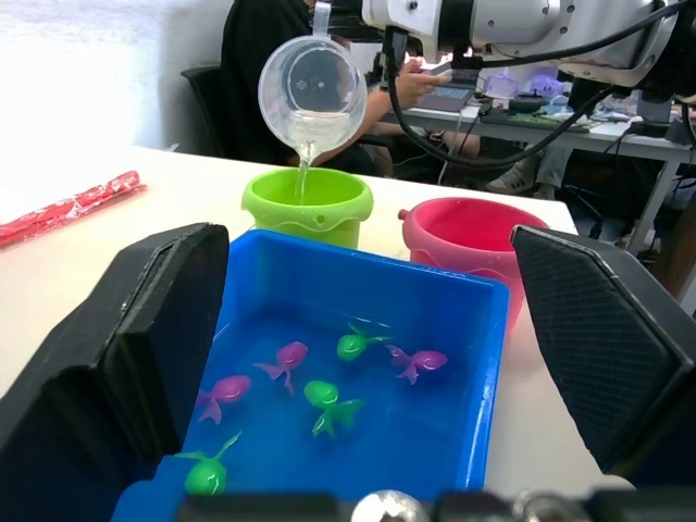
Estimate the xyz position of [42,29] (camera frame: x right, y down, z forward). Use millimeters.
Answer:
(-502, -379, 706)

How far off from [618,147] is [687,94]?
0.834 meters

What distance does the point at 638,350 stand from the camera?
6.0cm

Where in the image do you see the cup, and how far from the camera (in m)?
[312,89], 0.403 m

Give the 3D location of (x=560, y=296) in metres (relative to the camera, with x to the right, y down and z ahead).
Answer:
(0.040, 0.007, 0.079)

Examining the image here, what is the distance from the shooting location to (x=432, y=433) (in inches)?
10.05

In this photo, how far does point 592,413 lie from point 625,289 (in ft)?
0.072

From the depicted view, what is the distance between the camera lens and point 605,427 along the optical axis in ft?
0.221

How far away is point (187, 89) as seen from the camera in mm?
961

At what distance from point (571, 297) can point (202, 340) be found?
0.067m

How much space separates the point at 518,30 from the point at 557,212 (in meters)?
0.347

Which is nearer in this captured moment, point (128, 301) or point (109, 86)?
point (128, 301)

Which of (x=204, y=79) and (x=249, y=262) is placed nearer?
(x=249, y=262)

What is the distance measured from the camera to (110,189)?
1.932ft

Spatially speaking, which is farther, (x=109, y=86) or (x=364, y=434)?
(x=109, y=86)

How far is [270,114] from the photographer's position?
1.294 ft

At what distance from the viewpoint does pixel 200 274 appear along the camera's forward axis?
7.7 cm

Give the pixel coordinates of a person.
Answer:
[266, 42]

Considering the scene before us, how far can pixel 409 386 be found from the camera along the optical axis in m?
0.287
